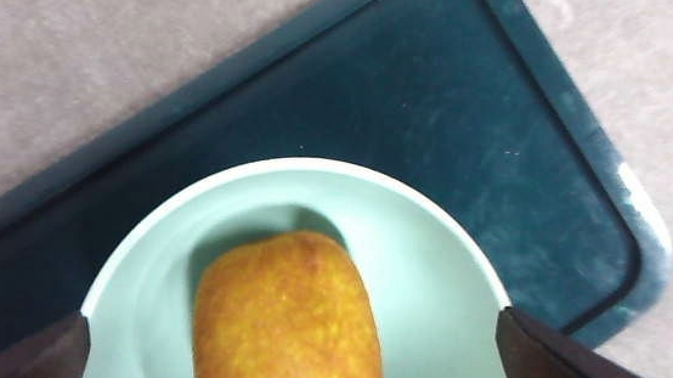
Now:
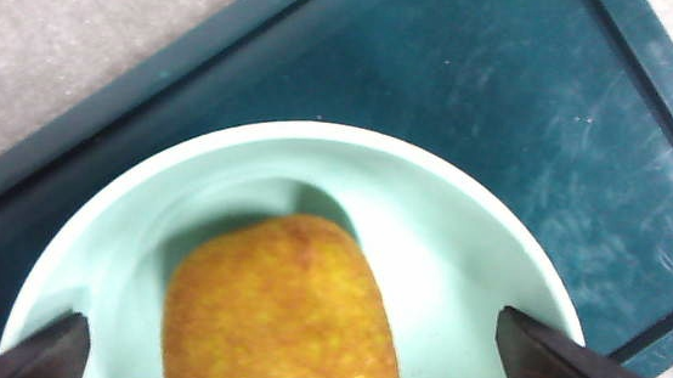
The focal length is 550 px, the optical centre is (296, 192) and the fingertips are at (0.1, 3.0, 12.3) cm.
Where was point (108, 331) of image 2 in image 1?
[146, 322]
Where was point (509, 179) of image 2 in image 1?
[454, 199]
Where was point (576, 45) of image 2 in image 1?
[505, 94]
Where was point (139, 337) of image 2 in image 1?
[169, 326]
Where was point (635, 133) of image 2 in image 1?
[554, 164]
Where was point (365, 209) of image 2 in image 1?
[352, 226]
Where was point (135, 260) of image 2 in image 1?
[168, 267]
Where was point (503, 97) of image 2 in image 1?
[448, 134]
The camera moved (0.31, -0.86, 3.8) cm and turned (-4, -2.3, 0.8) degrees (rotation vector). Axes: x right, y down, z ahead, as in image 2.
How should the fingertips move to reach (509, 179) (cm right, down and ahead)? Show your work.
Match in image 1: (454, 199)
Lens distortion: small
Corrected for the turn = (454, 199) rotated by (4, 2.3, -0.8) degrees = (478, 158)
Parallax in x = 478 - 509 = -31 px
Pixels from centre = 478 - 296 = 182 px
Depth = (focal length × move right - pixels from centre × move ahead) / parallax = (550 × 0.31 - 182 × 3.8) / (-31) = (170.5 - 691.6) / (-31) = -521.1 / (-31) = 16.8 cm
Right of the camera = (x - centre x) × depth / focal length = (509 - 296) × 16.8 / 550 = 6.5 cm
Down from the camera = (y - centre y) × depth / focal length = (179 - 192) × 16.8 / 550 = -0.4 cm
From the fingertips = (right, down, depth) - fingertips = (6.5, -0.4, 16.8) - (0.1, 3.0, 12.3) = (6.4, -3.4, 4.5) cm
If I closed now, would that point be between the fingertips? no
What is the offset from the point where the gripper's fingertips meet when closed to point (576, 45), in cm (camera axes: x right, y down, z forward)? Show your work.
Match in image 1: (505, 94)
Lens distortion: small
Corrected for the turn = (505, 94) rotated by (4, 2.3, -0.8) degrees = (532, 49)
Parallax in x = 532 - 576 = -44 px
Pixels from centre = 532 - 296 = 236 px
Depth = (focal length × move right - pixels from centre × move ahead) / parallax = (550 × 0.31 - 236 × 3.8) / (-44) = (170.5 - 896.8) / (-44) = -726.3 / (-44) = 16.5 cm
Right of the camera = (x - centre x) × depth / focal length = (576 - 296) × 16.5 / 550 = 8.4 cm
Down from the camera = (y - centre y) × depth / focal length = (45 - 192) × 16.5 / 550 = -4.4 cm
From the fingertips = (right, down, depth) - fingertips = (8.4, -4.4, 16.5) - (0.1, 3.0, 12.3) = (8.3, -7.4, 4.2) cm
If I closed now, would that point be between the fingertips? no
